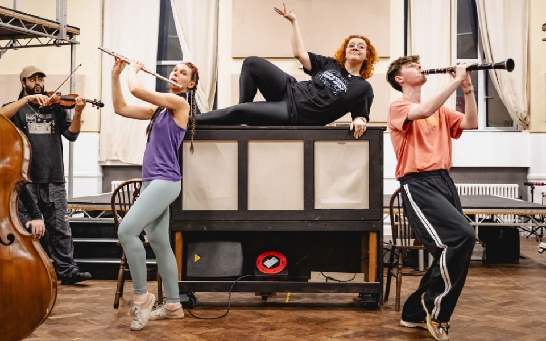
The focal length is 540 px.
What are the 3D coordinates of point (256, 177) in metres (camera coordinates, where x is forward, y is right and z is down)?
(3.25, -0.10, 0.04)

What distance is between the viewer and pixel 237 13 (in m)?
7.15

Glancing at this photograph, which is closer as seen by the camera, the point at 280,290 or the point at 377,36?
the point at 280,290

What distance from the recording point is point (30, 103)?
156 inches

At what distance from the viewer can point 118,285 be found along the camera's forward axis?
3.38m

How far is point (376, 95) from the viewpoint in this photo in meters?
7.05

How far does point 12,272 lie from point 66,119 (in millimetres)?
2424

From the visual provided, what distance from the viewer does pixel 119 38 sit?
7.34 meters

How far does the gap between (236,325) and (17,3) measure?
4.01m

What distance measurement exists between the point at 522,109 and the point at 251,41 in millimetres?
3679

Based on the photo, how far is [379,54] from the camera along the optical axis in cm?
705

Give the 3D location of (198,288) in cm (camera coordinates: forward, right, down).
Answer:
(324, -44, 71)

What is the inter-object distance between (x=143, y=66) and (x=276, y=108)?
0.85m

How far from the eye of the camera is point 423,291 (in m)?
2.76

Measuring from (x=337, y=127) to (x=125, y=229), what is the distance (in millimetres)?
1356

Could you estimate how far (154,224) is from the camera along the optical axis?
2.88 meters

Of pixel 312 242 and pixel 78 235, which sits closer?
pixel 312 242

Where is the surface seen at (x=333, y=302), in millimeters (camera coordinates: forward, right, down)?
(3484, 391, 849)

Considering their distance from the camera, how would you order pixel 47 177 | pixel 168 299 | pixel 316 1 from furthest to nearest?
pixel 316 1, pixel 47 177, pixel 168 299

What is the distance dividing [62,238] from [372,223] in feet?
7.62

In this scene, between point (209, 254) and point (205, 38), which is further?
point (205, 38)

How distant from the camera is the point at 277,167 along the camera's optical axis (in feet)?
10.7

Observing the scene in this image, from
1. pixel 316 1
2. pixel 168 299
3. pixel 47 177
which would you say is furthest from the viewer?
pixel 316 1
